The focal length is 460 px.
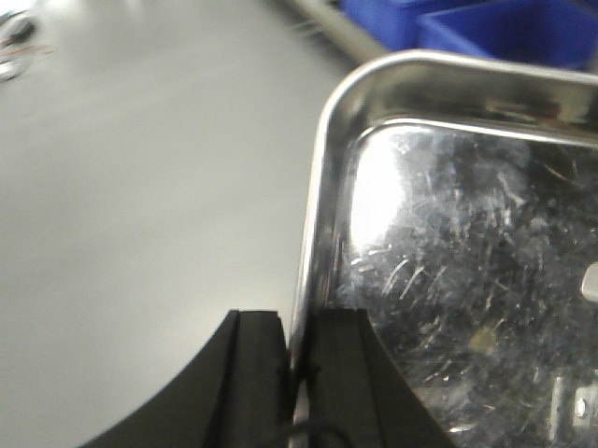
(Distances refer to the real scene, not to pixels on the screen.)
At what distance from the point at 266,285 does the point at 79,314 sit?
53.9 cm

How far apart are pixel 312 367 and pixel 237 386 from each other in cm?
1.6

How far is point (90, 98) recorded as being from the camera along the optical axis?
2069 mm

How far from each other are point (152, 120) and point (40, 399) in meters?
1.11

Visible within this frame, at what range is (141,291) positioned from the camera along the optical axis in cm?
136.8

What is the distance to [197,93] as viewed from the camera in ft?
6.53

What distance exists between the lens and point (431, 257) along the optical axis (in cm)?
16.8

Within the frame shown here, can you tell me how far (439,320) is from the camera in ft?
0.54

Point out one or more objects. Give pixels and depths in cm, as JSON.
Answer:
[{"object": "silver tray", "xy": [467, 242], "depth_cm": 17.0}]

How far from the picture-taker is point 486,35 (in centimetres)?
133.6

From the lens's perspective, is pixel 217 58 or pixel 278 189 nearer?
pixel 278 189

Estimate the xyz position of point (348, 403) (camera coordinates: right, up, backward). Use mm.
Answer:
(11, -35, -82)

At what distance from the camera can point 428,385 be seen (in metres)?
0.16

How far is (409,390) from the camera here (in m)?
0.09

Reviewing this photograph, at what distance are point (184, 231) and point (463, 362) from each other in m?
1.41

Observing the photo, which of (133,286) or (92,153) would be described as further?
(92,153)

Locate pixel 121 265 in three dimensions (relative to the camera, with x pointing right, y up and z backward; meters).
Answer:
(-0.518, -0.196, -1.444)

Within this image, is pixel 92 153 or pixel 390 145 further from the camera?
pixel 92 153
